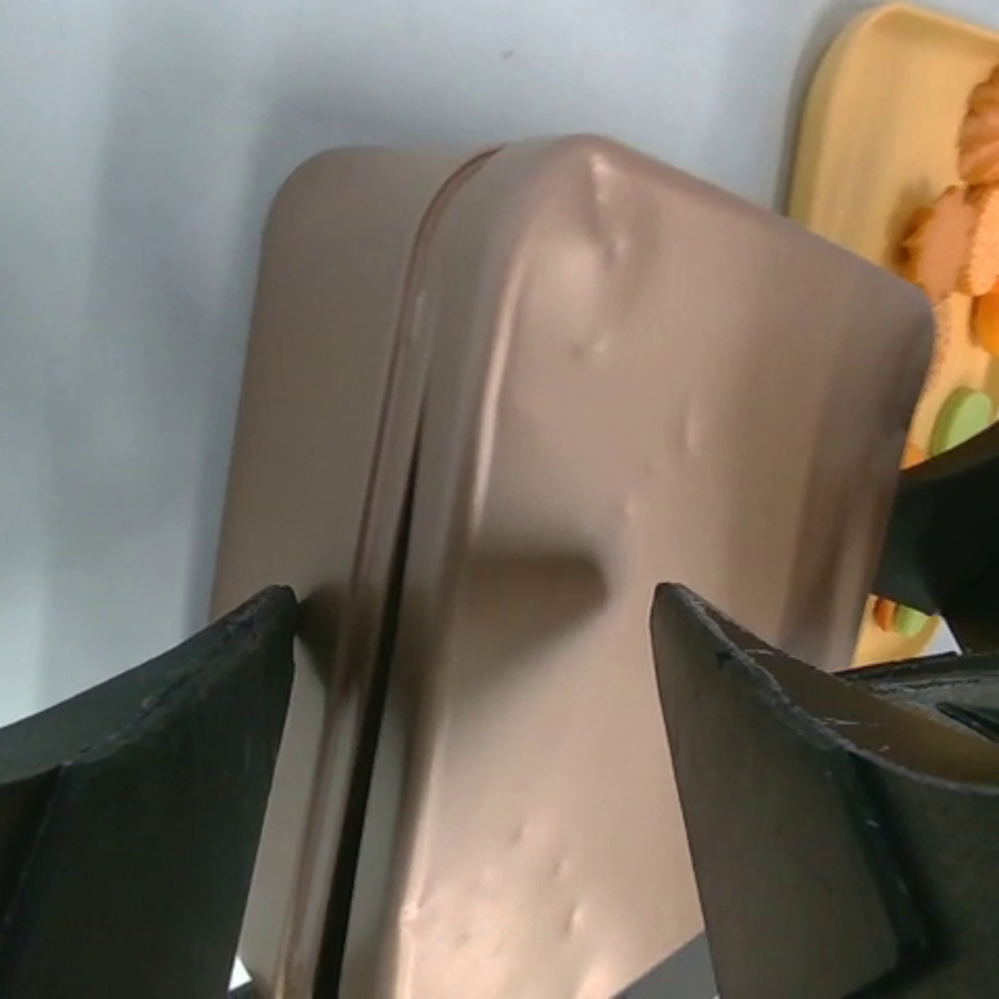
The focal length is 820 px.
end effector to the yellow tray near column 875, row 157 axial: 20 centimeters
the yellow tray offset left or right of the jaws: 14 centimeters to the right
